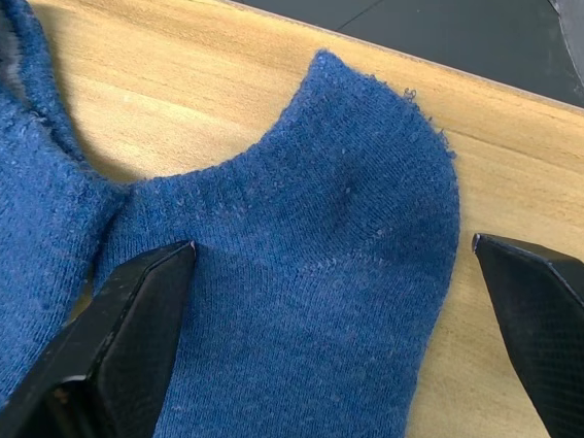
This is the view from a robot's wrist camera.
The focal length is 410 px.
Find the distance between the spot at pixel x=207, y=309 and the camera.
10.0 cm.
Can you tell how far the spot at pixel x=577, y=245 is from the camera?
10.8 cm.
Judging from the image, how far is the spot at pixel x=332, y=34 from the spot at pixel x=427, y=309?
7.8 cm.
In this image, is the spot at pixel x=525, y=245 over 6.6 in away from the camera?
No.
